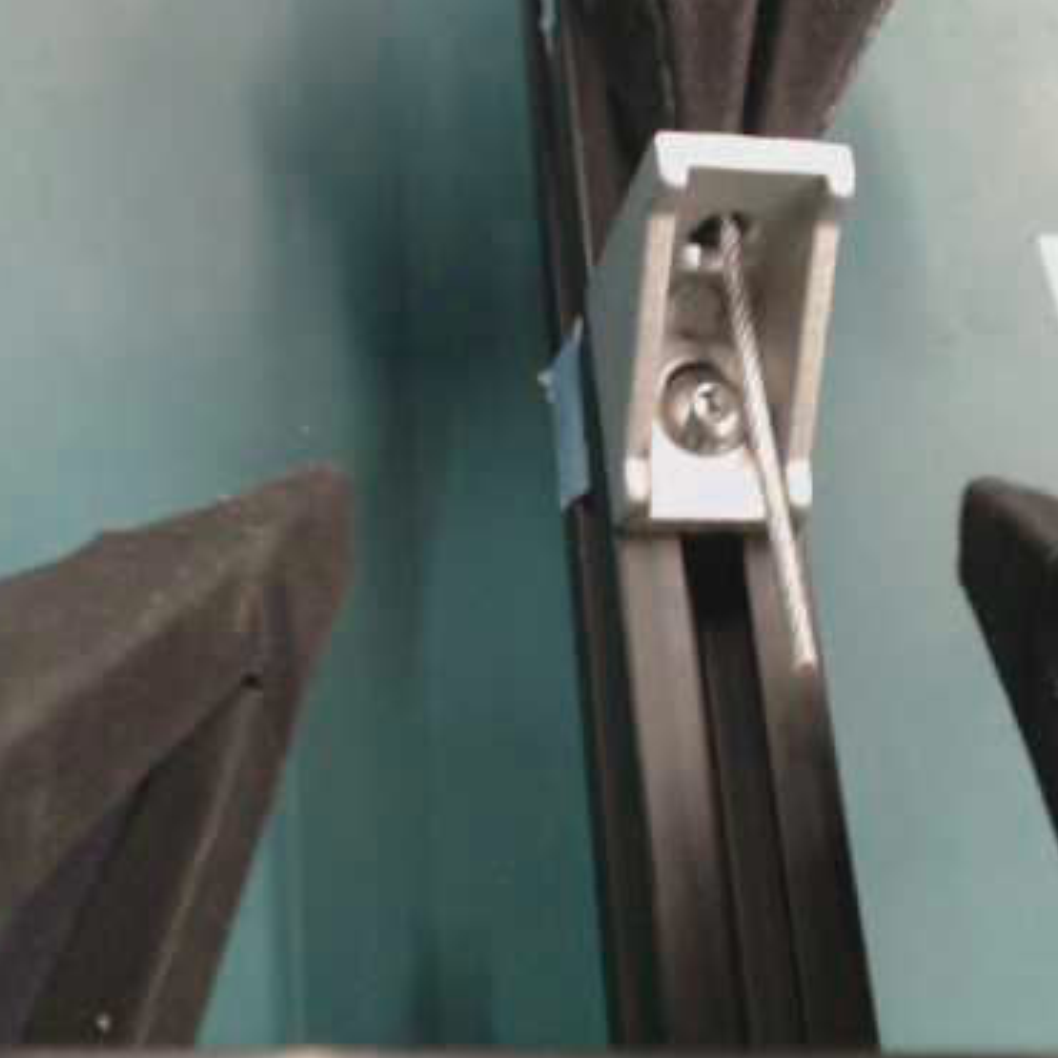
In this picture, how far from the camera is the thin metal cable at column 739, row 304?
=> Estimated at 17.5 centimeters.
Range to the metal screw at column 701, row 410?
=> Looks like 17.6 centimeters.
